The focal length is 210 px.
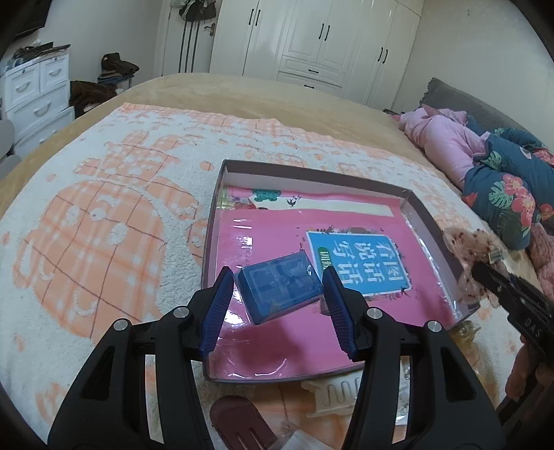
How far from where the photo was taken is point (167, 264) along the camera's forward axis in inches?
6.64

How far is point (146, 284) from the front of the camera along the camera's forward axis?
149 mm

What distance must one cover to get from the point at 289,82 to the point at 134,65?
1.737 metres

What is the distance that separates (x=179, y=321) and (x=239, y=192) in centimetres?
20.7

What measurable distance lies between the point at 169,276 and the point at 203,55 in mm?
3097

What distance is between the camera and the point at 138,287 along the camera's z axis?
144mm

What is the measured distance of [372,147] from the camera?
54.3 centimetres

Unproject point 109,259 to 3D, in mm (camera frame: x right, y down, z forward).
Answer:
(-154, 36, 151)

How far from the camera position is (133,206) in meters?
0.201

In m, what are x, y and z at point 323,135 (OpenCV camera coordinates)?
(0.120, -0.219, 0.508)

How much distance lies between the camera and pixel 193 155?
30.2 centimetres

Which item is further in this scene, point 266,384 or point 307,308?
point 307,308

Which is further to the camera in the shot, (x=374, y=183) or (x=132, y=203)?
(x=374, y=183)

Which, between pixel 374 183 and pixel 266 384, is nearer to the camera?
pixel 266 384

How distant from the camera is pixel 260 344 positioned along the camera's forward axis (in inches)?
5.50

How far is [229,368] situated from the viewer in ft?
0.397

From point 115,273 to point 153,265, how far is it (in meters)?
0.039

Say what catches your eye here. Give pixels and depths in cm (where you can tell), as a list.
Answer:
- brown hair clip (239,422)
- shallow cardboard tray (312,171): 27.1 cm
- orange-and-white blanket (104,225): 17.2 cm
- bow (467,249)
- cream comb clip (329,395): 9.3 cm
- small translucent blue box (280,293): 10.2 cm
